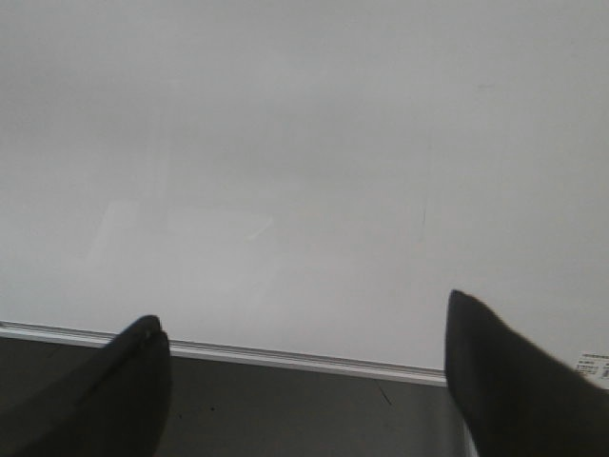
Would you say the whiteboard near (282, 176) is left or right of the gripper? Reply in plain English.

Horizontally, the whiteboard near (282, 176) is offset from the gripper to the left.

Still short of the whiteboard near (282, 176) after the jaws advance 51 cm straight ahead? (yes/no)

No

